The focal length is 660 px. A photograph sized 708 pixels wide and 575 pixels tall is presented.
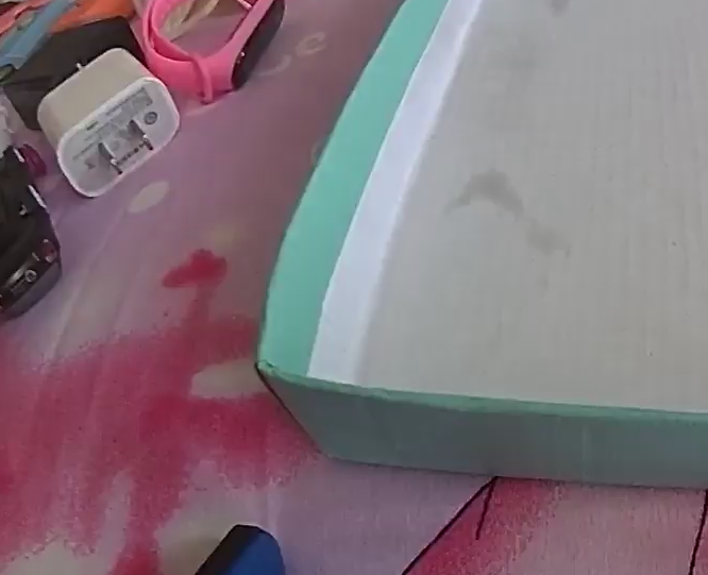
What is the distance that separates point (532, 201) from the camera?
146mm

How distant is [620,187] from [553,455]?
0.239ft

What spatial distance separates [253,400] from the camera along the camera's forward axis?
5.18 inches

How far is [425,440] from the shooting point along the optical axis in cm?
10.3

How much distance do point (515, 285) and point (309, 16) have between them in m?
0.161

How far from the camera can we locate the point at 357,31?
223 millimetres

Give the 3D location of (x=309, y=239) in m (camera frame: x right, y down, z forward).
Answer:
(-0.008, -0.009, 0.123)

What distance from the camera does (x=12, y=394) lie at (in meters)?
0.152

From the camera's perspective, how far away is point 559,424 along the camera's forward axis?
0.090m

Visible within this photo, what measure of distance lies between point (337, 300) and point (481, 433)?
4.5 cm

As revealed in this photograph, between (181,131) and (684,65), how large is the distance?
15.7cm

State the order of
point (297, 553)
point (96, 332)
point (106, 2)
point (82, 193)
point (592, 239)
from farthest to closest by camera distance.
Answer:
point (106, 2), point (82, 193), point (96, 332), point (592, 239), point (297, 553)

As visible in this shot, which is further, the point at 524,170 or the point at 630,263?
the point at 524,170

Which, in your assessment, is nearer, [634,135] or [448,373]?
[448,373]

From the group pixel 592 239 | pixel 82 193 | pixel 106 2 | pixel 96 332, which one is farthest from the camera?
pixel 106 2

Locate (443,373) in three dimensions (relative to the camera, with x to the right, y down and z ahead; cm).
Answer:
(1.7, 1.6, 12.4)

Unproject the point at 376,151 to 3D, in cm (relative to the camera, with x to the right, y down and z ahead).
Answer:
(0.4, -3.1, 14.9)

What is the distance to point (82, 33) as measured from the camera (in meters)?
0.233

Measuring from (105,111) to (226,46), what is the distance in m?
0.046

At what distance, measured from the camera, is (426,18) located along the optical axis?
174 mm

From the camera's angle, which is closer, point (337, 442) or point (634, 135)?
point (337, 442)

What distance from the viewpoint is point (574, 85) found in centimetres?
17.0

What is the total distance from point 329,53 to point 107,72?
77 millimetres
